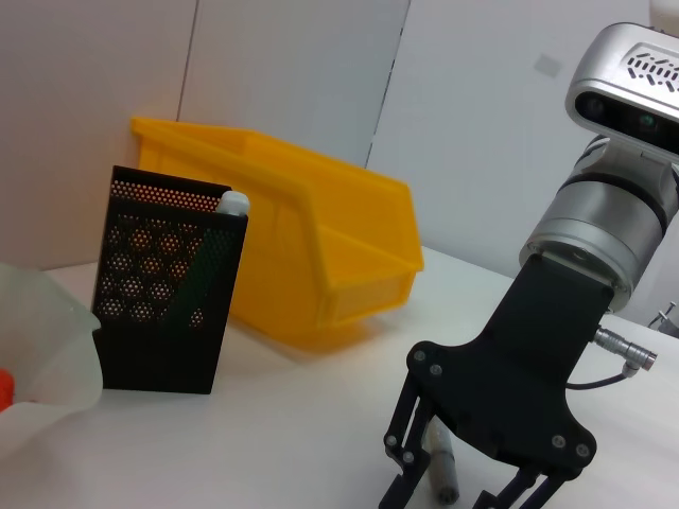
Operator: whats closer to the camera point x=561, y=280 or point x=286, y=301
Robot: point x=561, y=280
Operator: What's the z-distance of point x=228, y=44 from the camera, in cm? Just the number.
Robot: 58.3
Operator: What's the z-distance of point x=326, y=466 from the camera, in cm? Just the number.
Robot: 33.9
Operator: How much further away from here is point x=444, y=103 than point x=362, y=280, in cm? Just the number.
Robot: 41.2
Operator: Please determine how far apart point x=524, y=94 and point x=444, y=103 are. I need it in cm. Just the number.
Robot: 10.5
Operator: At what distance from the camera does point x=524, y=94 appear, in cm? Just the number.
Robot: 82.5
